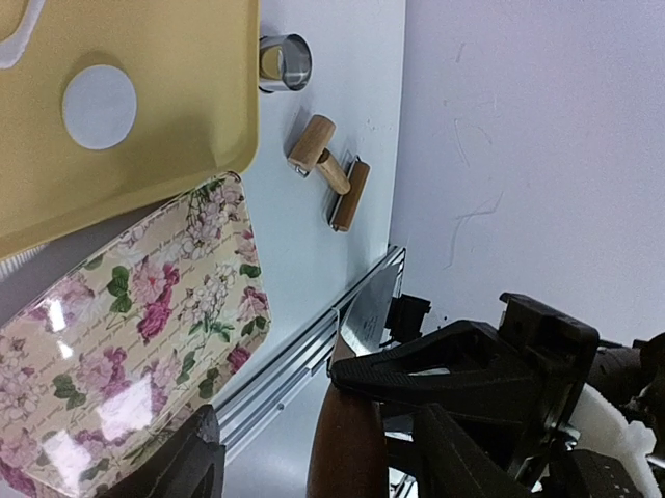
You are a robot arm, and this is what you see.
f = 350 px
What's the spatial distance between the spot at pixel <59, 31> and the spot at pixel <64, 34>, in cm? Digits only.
0.4
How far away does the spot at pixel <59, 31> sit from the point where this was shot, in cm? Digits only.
14.4
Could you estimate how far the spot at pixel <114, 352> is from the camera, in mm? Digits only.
224
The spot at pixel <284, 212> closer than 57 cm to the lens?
yes
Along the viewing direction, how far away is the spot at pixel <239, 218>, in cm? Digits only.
30.6
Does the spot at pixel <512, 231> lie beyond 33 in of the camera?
no
